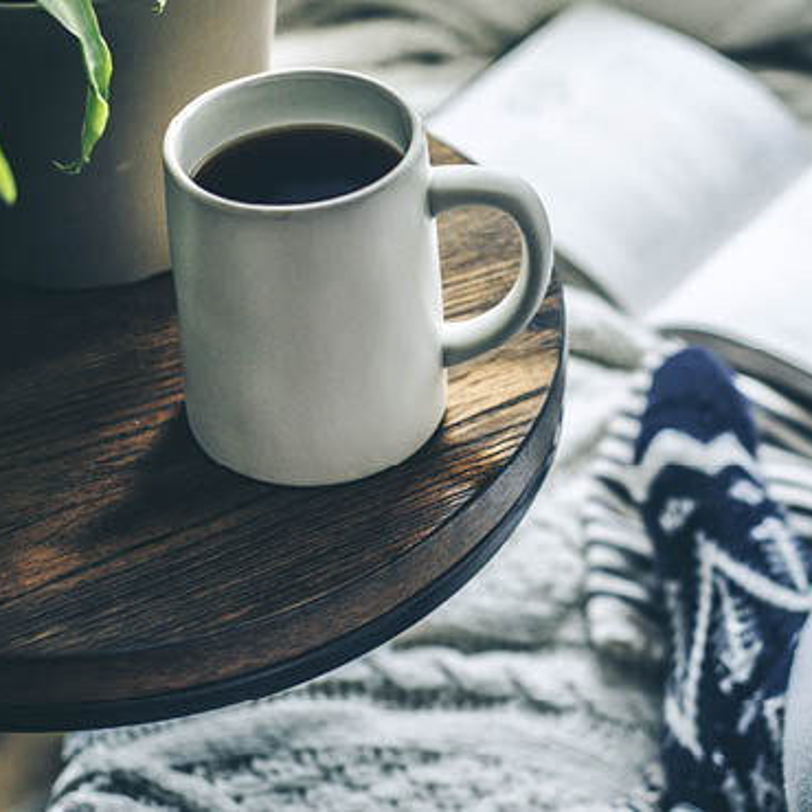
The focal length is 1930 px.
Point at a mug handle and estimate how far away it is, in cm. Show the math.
Position in the image: (529, 255)
Opposite edges: (494, 170), (497, 345)
Size in pixels = √((497 - 494)² + (345 - 170)²) = 175 px
Actual size ≈ 5.2 cm
Depth = focal length · actual size / size in pixels = 1930 · 5.2 / 175 = 57.3 cm
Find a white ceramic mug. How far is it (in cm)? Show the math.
Position in the image: (325, 286)
Opposite edges: (321, 483), (330, 71)
Size in pixels = √((330 - 321)² + (483 - 71)²) = 412 px
Actual size ≈ 11.9 cm
Depth = focal length · actual size / size in pixels = 1930 · 11.9 / 412 = 55.7 cm
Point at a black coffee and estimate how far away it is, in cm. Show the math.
Position in the image: (297, 165)
Opposite edges: (194, 176), (402, 154)
Size in pixels = √((402 - 194)² + (176 - 154)²) = 209 px
Actual size ≈ 6.2 cm
Depth = focal length · actual size / size in pixels = 1930 · 6.2 / 209 = 57.3 cm
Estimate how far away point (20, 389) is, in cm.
62.0
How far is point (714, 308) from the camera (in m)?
0.958
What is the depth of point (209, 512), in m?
0.586
